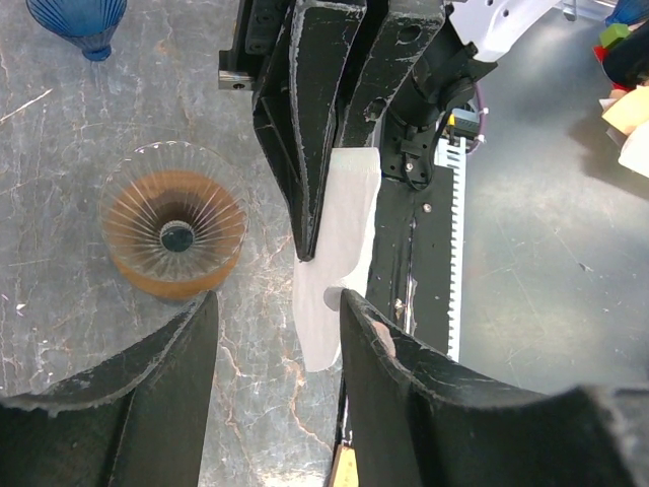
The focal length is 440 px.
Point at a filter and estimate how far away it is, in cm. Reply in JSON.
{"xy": [175, 197], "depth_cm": 32.7}
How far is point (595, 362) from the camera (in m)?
0.528
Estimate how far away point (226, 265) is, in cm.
31.0
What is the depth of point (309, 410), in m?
0.452
